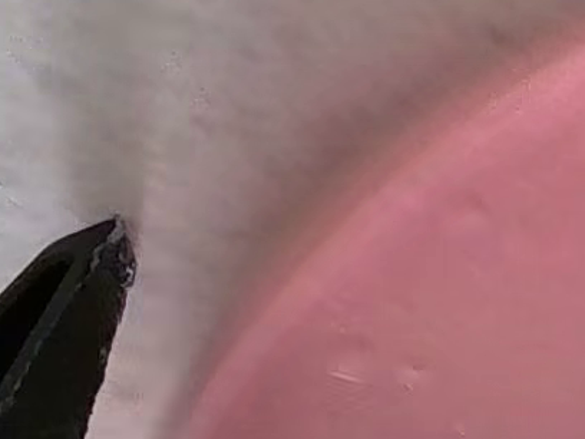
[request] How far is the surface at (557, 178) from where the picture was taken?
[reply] About 144 millimetres from the camera.
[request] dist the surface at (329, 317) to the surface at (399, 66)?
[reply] About 40 millimetres, straight-line.
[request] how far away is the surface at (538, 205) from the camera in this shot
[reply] I'd say 145 millimetres.
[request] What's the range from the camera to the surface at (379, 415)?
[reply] 156 millimetres, roughly.
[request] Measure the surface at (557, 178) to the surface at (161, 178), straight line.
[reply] Straight line: 61 millimetres.
